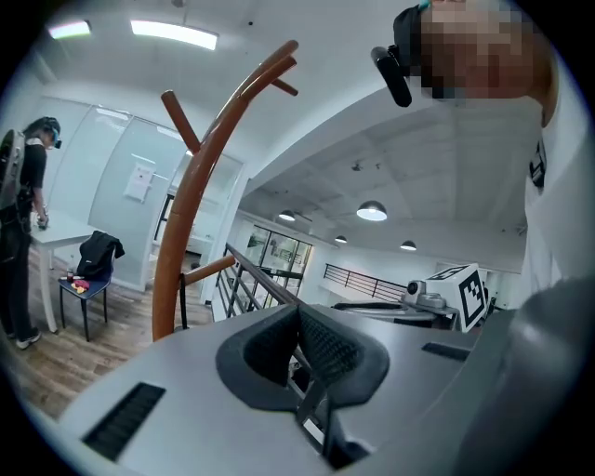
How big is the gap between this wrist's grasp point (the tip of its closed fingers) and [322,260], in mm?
6747

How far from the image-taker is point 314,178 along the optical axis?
11.983ft

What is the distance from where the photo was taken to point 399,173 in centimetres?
245.4

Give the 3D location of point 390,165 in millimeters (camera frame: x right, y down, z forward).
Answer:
(1891, -1451, 2359)

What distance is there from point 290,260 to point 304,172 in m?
3.945

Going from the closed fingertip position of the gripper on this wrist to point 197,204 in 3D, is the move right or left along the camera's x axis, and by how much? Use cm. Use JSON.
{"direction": "left", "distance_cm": 13.6}

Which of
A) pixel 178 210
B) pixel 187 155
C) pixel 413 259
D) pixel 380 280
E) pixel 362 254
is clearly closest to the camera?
pixel 178 210

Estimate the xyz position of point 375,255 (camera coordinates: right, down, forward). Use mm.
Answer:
(3414, 809, 5616)

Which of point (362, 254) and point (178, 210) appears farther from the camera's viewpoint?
point (362, 254)

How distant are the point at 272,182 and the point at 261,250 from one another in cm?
278.3

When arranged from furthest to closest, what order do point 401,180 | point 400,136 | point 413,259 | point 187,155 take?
1. point 413,259
2. point 187,155
3. point 401,180
4. point 400,136

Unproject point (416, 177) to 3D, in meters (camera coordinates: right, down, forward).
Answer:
(2.547, -1.261, 2.305)

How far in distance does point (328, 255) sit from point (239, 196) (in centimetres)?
549.2

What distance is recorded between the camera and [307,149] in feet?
4.034

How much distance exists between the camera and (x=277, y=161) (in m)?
1.564

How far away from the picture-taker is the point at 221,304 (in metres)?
1.879

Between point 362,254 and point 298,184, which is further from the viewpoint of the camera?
point 362,254

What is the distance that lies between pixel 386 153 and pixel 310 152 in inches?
75.93

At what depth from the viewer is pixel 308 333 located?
91mm

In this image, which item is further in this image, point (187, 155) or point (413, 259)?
point (413, 259)

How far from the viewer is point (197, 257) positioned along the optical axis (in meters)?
4.112

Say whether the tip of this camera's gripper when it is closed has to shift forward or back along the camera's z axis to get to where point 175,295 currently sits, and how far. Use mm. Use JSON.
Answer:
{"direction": "forward", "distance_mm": 37}

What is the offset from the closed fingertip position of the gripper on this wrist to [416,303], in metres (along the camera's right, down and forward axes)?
(0.152, 0.036, 0.033)

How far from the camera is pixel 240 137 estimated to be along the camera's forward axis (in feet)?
6.690

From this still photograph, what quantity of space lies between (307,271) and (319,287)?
1240 millimetres

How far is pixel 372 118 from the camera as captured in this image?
0.709 metres

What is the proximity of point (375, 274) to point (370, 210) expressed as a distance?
4347mm
